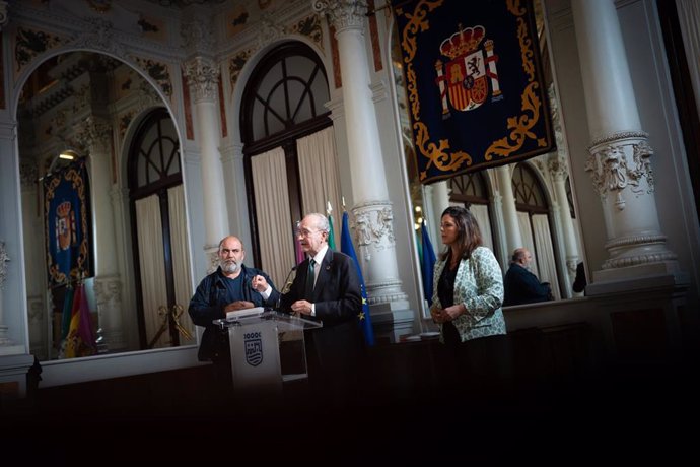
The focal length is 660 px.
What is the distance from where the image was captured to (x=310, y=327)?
2.85 metres

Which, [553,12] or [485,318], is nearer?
[485,318]

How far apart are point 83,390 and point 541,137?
4.35m

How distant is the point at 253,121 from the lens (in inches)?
294

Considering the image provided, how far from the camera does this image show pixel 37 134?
10.4m

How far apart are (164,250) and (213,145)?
1708mm

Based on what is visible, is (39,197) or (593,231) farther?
(39,197)

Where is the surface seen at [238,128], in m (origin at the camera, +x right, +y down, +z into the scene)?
(-1.25, -1.18, 7.44)

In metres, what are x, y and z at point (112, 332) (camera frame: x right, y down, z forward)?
(-3.03, 1.26, 8.43)

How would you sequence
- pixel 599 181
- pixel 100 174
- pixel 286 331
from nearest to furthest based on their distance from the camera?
pixel 286 331, pixel 599 181, pixel 100 174

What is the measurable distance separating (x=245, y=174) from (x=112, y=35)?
78.7 inches

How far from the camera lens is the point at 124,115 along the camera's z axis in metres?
8.69

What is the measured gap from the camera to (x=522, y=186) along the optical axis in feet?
20.4

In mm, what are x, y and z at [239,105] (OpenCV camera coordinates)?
(-1235, -1440, 7434)

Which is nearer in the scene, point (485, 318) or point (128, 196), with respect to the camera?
point (485, 318)

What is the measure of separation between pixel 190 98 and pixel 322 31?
1881 millimetres

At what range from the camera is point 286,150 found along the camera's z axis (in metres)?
7.09

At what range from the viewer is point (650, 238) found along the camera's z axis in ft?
14.1

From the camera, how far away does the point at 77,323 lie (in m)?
8.16

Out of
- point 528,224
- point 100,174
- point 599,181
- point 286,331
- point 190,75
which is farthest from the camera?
point 100,174

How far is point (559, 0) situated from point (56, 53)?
186 inches

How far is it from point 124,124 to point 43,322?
367 centimetres

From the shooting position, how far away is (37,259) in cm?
1059
